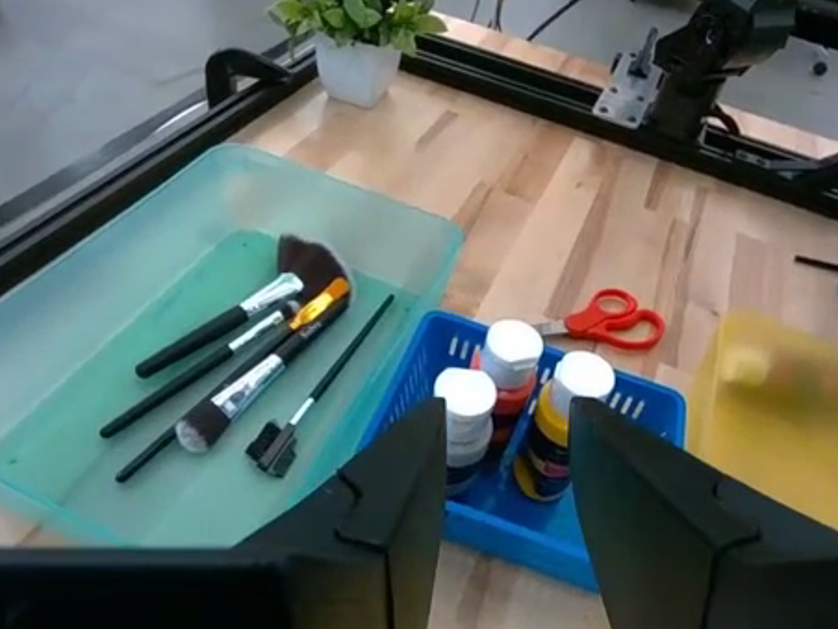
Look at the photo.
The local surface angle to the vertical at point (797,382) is 3 deg.
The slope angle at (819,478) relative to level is 1 deg.
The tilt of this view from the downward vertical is 43 deg.
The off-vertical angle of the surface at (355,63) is 19 deg.
